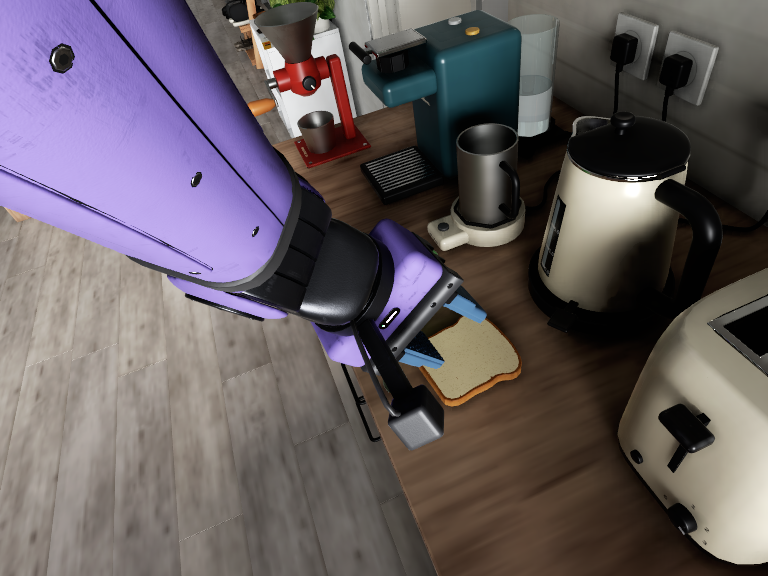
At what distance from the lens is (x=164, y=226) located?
127 millimetres

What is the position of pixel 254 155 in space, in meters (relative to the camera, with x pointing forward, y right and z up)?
(0.151, -0.040, 0.041)

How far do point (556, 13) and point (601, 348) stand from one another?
27.51 inches

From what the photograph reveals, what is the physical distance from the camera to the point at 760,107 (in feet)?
2.109

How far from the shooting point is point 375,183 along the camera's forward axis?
2.918 feet

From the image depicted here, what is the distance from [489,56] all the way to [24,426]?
2004mm

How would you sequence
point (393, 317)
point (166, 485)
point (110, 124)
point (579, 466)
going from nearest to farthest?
point (110, 124), point (393, 317), point (579, 466), point (166, 485)

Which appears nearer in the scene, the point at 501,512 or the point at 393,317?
the point at 393,317

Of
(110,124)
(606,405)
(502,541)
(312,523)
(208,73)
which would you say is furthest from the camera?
(312,523)

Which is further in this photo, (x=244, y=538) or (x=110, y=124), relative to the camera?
(x=244, y=538)

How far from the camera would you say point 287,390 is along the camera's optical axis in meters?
1.722

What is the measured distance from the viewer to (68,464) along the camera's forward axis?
1.654m

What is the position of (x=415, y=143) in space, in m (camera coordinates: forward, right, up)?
(1.002, 0.064, 0.296)

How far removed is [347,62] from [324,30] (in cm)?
21.2

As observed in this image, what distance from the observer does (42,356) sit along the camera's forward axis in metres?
2.031

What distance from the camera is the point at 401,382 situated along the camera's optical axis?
282mm

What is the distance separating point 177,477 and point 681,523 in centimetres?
151.2

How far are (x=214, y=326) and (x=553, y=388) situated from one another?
1677 mm

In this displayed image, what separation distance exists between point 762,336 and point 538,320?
0.255 m

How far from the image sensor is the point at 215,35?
4661mm

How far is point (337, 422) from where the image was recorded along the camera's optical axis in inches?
63.17

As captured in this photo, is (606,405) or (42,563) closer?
(606,405)

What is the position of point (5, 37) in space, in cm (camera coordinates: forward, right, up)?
(6.2, -4.8, 3.2)
